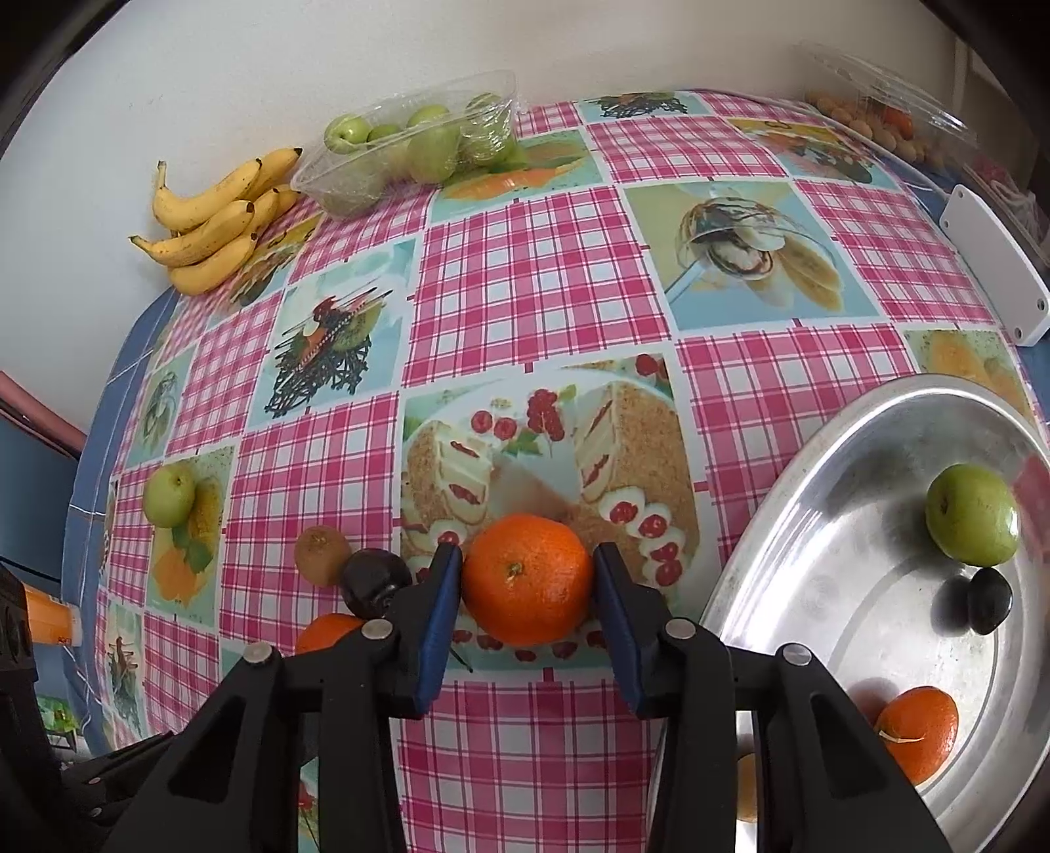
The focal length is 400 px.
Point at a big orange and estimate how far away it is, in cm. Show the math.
Location: (526, 569)
Endpoints: (463, 570), (590, 592)
Apparent size = √((590 - 463)² + (592 - 570)²) = 129 px
Real size ≈ 3.6 cm
Depth = focal length · real size / apparent size = 400 · 3.6 / 129 = 11.2 cm
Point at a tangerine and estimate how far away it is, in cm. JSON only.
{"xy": [326, 629], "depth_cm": 11.6}
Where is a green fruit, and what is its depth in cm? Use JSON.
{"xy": [344, 131], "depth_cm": 24.0}
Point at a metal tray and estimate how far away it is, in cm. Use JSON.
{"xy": [837, 567], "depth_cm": 10.3}
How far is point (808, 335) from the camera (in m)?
0.136
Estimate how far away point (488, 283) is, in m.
0.190
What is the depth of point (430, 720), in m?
0.121
